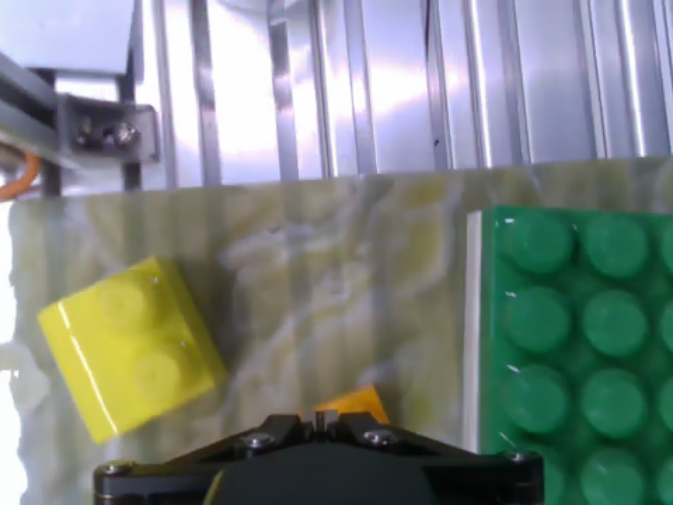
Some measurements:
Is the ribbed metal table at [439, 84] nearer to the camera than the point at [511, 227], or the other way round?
Of the point at [511, 227] and the ribbed metal table at [439, 84], the one in front from the camera's view is the point at [511, 227].
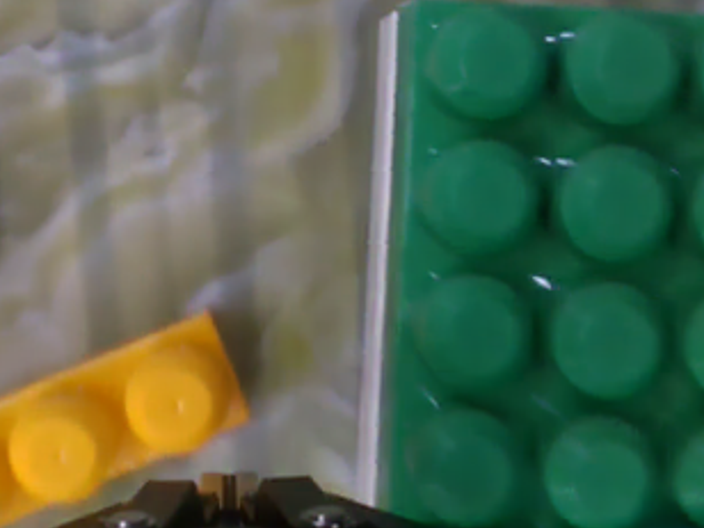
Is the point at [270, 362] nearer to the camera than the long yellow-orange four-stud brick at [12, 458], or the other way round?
Of the long yellow-orange four-stud brick at [12, 458] and the point at [270, 362], the one in front from the camera's view is the long yellow-orange four-stud brick at [12, 458].
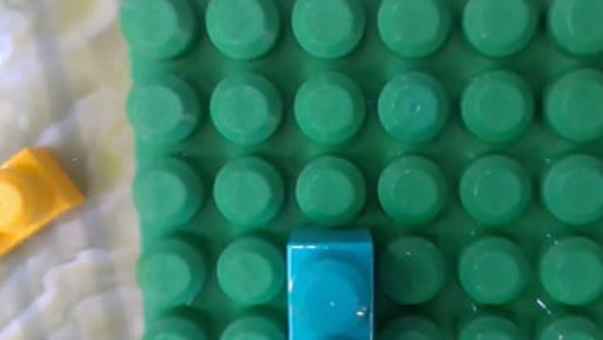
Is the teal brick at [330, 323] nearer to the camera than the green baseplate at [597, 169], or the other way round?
Of the green baseplate at [597, 169] and the teal brick at [330, 323], the one in front from the camera's view is the teal brick.
